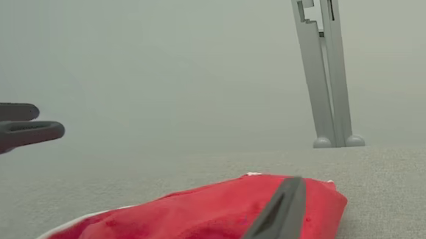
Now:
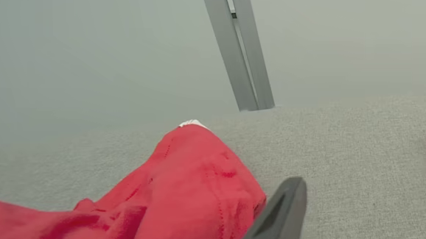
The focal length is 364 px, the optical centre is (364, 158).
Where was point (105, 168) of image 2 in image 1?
hidden
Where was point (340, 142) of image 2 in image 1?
out of view
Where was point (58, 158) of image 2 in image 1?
[154, 186]
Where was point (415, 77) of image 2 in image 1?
out of view
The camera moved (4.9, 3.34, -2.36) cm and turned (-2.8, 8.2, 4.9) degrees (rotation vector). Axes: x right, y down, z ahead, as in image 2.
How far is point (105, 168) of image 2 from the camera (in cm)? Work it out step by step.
Match in image 1: hidden, so can't triangulate
Depth: about 34.2 cm
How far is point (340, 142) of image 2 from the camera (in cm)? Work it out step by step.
Match in image 1: out of view, so can't triangulate
Depth: about 35.3 cm
